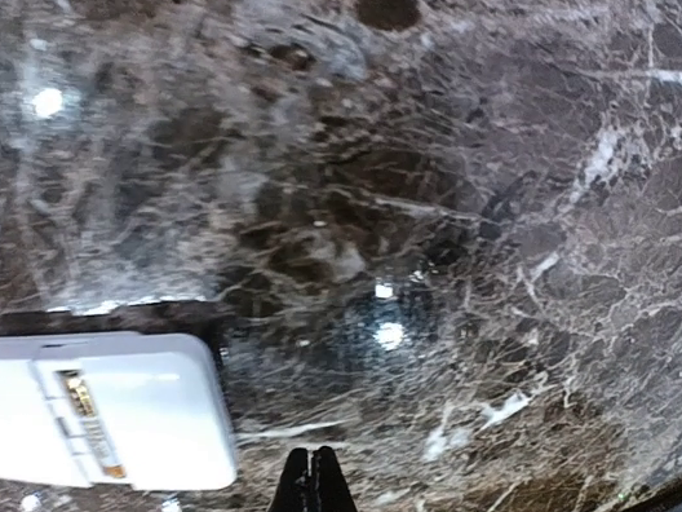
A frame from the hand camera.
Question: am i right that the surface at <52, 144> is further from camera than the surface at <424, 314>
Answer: No

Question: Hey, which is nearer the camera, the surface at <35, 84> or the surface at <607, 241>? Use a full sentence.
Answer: Between the surface at <607, 241> and the surface at <35, 84>, the nearer to the camera turns out to be the surface at <35, 84>.

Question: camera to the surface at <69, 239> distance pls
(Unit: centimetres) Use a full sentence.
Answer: The camera is separated from the surface at <69, 239> by 11 cm.

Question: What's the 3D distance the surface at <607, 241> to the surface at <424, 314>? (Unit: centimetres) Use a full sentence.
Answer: The surface at <607, 241> and the surface at <424, 314> are 7 cm apart.

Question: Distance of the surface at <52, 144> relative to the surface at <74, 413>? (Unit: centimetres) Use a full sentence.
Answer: Taking depth into account, the surface at <74, 413> and the surface at <52, 144> are 8 cm apart.

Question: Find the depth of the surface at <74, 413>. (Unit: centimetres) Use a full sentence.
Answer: The z-distance from the camera to the surface at <74, 413> is 11 cm.

